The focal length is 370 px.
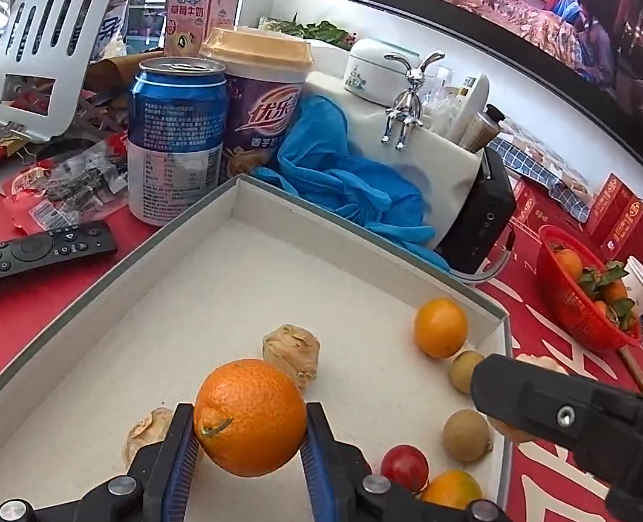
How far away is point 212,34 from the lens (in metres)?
0.213

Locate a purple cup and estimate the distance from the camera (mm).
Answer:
(263, 107), 239 mm

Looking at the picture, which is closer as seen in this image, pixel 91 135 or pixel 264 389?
pixel 264 389

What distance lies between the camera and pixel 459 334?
0.205 m

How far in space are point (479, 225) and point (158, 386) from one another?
25.7 cm

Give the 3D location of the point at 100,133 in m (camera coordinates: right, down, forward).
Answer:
(-0.177, -0.116, 0.261)

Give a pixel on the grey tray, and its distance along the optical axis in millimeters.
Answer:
[193, 216], 207 millimeters

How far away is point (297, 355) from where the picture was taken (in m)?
0.158

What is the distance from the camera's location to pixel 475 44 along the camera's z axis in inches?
56.10

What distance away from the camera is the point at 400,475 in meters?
0.134

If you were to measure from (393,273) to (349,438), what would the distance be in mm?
115

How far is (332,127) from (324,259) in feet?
0.344

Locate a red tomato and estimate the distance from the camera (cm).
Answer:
(404, 467), 13.6 cm

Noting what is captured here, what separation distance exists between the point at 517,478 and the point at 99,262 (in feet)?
0.943

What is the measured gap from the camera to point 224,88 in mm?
205

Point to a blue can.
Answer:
[176, 139]

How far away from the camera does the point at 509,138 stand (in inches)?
53.16

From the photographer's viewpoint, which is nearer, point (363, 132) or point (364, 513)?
point (364, 513)

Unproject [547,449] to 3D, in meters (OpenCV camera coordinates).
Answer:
(0.164, 0.116, 0.198)

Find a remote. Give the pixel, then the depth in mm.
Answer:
(3, 270), 151 mm

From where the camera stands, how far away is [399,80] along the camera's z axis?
0.248 meters

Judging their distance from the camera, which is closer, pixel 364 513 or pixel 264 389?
pixel 364 513
